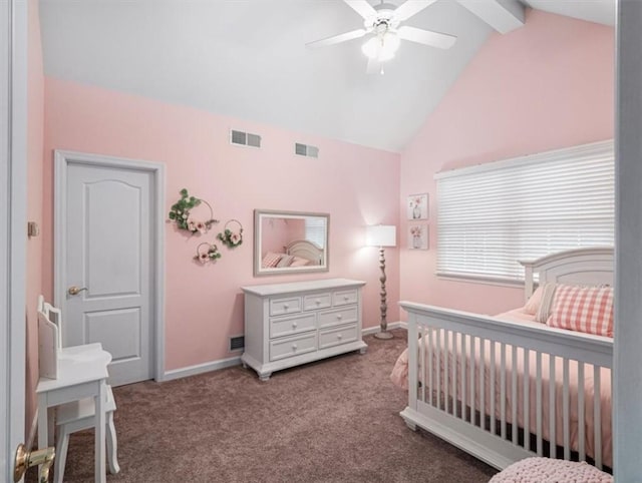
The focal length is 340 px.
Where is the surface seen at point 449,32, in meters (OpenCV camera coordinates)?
(1.35, -2.18, 3.57)

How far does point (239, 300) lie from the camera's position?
352cm

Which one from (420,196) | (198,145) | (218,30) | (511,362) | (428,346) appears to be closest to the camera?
(511,362)

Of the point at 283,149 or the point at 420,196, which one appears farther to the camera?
the point at 420,196

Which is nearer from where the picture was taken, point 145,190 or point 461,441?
point 461,441

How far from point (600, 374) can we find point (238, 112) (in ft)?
11.1

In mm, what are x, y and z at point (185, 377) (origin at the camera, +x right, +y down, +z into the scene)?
(-1259, 1259, 3166)

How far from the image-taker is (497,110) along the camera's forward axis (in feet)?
12.5

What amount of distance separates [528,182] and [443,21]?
1.84 metres

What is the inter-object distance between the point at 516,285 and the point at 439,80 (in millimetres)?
2520

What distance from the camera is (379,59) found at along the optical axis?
2633 mm

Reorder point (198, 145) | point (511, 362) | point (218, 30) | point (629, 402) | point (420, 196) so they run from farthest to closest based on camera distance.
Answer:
point (420, 196) > point (198, 145) > point (218, 30) > point (511, 362) > point (629, 402)

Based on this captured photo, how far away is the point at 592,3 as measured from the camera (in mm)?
2672

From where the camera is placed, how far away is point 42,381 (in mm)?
1622

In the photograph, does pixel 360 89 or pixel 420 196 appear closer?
pixel 360 89

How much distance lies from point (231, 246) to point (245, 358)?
113 centimetres

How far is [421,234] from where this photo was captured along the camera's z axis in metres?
4.64

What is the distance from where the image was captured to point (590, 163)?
3102 millimetres

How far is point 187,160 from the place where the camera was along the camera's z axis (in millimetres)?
3195

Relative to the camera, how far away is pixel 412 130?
462 cm

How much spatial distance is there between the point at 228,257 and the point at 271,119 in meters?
1.53

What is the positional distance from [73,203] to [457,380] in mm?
3138

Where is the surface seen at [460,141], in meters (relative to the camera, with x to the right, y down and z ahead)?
(1.71, -1.22, 4.18)
